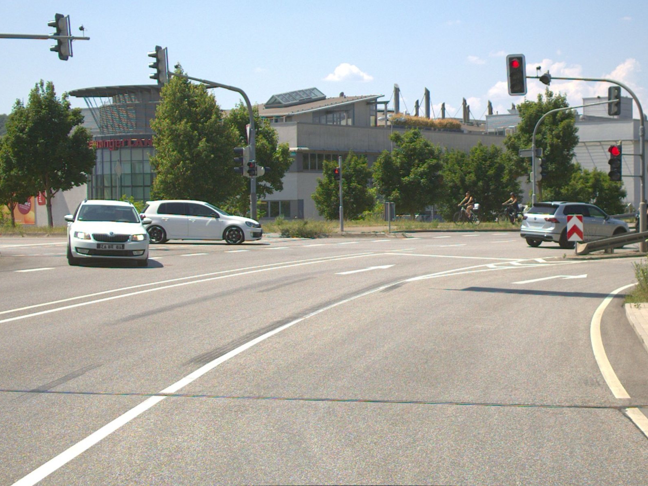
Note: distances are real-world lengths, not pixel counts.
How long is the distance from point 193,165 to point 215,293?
157ft

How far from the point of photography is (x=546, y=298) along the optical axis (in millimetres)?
25259

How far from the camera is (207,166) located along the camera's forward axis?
7184 centimetres

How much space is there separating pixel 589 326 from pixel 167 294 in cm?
762

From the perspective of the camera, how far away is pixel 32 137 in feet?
245

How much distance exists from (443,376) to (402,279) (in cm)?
1609

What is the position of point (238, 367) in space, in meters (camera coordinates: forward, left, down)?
(13.56, 0.84, 1.21)

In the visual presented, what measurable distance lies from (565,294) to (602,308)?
3575 millimetres

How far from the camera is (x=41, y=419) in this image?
33.2ft

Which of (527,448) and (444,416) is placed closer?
(527,448)

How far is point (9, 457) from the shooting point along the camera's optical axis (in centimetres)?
850

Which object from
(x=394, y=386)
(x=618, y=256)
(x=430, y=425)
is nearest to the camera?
(x=430, y=425)

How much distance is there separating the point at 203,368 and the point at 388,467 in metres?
5.29

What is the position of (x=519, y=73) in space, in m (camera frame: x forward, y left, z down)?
(46.88, -6.62, -5.71)

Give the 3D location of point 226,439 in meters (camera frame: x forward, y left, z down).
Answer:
(9.38, 0.66, 1.32)

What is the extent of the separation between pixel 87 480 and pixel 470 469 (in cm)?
229

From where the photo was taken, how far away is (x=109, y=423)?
9990 mm

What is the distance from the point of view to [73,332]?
55.0 feet

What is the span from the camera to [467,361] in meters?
14.4

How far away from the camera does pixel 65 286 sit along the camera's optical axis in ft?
80.7

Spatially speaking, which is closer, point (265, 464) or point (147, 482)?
point (147, 482)

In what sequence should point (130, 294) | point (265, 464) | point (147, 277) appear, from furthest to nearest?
1. point (147, 277)
2. point (130, 294)
3. point (265, 464)
